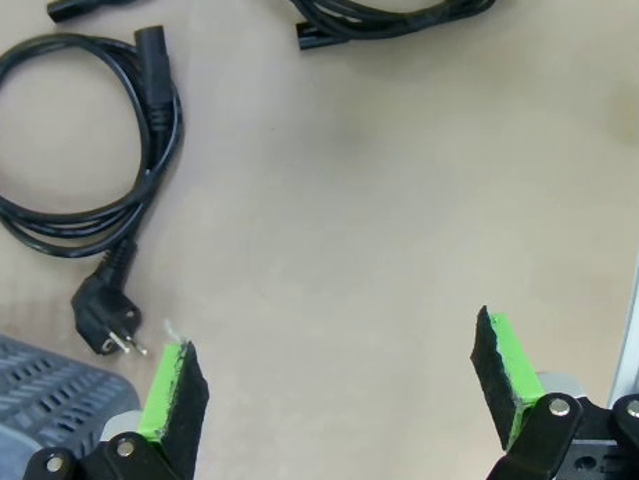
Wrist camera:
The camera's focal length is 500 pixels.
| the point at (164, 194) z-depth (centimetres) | 29 |
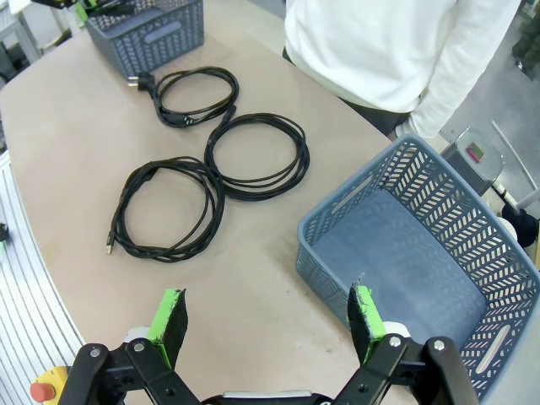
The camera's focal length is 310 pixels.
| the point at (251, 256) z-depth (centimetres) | 42 |
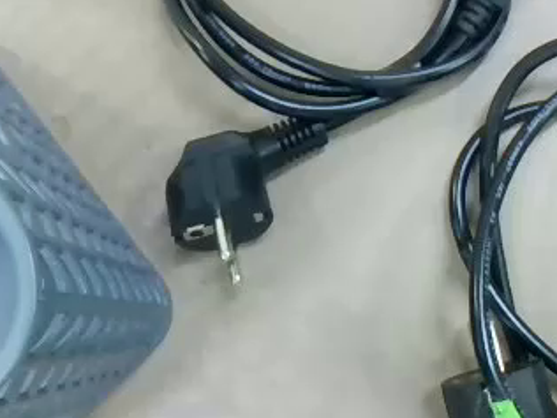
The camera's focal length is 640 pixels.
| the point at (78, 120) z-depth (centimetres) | 27 |
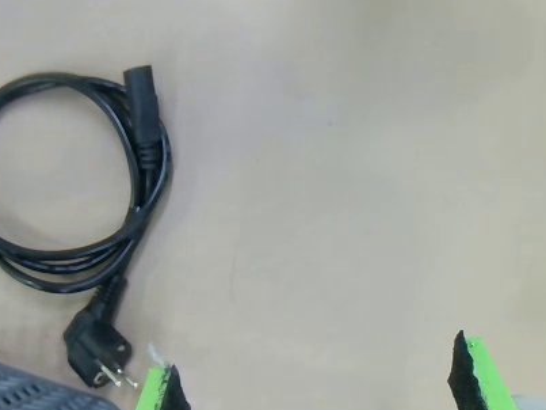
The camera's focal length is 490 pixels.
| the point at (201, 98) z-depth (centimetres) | 31 |
